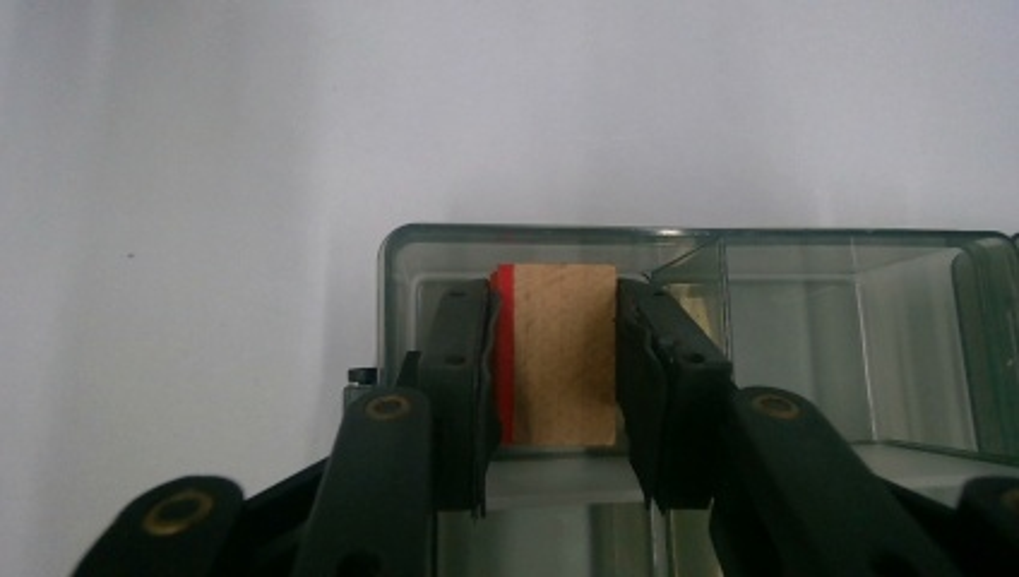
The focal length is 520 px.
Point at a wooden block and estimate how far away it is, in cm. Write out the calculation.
Position in the image: (561, 354)
Edges: (553, 265), (553, 448)
Apparent size = 448 - 265 = 183 px
Actual size ~ 3.0 cm
Depth = focal length * actual size / apparent size = 520 * 3.0 / 183 = 8.5 cm
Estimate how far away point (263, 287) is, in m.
0.132
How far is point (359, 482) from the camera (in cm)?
5.3
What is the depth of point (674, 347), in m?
0.073
